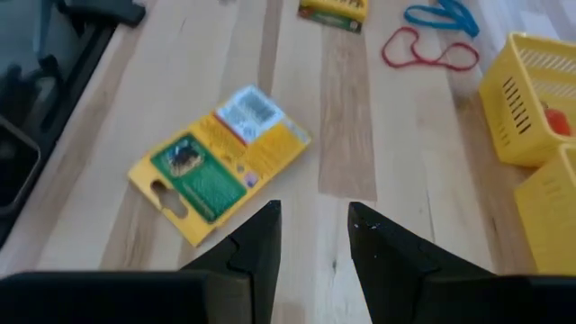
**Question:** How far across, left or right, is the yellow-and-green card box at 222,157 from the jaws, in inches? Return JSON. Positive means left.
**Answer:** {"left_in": 2.2}

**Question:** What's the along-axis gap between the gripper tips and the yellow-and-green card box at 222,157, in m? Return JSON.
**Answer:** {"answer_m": 0.095}

